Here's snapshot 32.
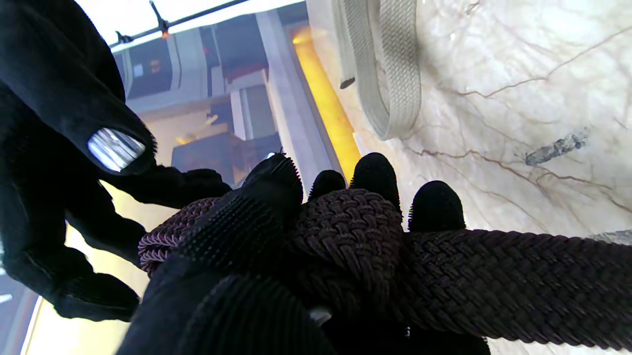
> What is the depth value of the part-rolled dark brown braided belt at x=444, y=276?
About 84 mm.
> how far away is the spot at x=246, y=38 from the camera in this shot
About 867 mm.
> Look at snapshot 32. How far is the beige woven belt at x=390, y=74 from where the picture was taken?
About 268 mm.
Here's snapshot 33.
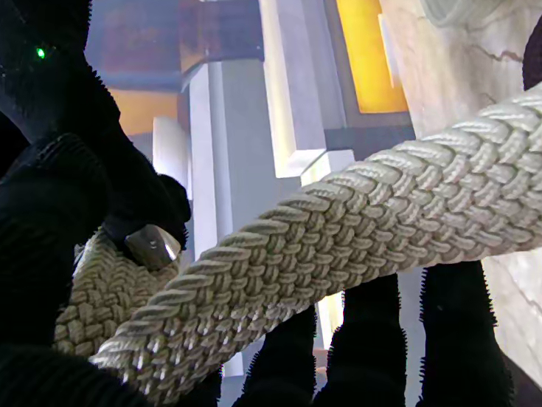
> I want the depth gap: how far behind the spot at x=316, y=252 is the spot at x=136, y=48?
About 453 mm.
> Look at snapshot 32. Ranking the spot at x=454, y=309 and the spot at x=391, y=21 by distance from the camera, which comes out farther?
The spot at x=391, y=21.
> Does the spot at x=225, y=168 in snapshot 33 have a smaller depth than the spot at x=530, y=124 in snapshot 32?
No.
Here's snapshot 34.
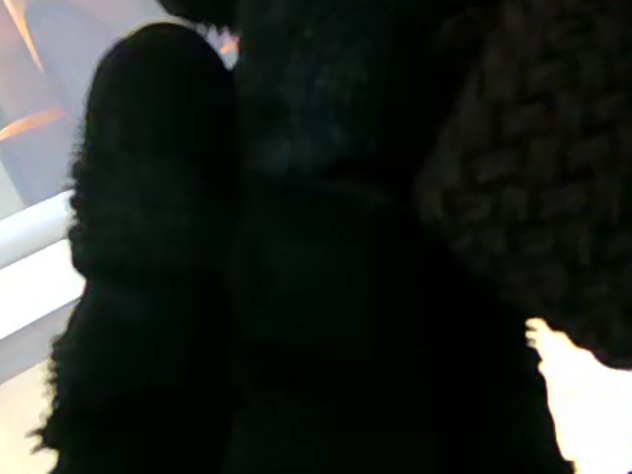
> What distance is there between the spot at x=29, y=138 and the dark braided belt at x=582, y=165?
About 327 mm.
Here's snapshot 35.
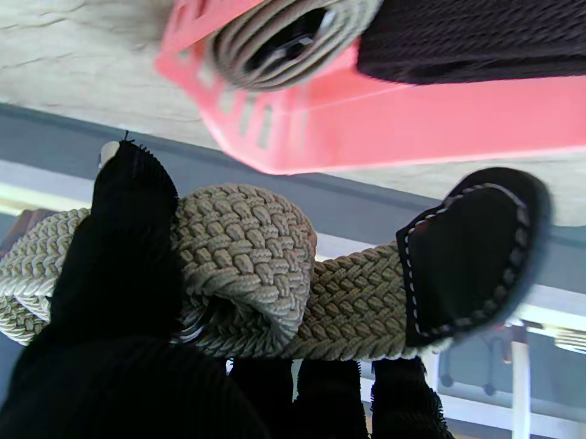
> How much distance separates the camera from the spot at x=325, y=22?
About 175 mm.
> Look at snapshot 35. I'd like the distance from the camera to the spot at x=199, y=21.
About 170 mm.
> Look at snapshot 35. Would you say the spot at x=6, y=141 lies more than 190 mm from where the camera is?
Yes.
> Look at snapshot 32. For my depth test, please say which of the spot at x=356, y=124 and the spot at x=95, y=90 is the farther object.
The spot at x=356, y=124.
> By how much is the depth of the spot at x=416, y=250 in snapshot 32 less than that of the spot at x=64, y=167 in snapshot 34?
290 mm.
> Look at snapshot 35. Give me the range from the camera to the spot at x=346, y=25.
About 178 mm.
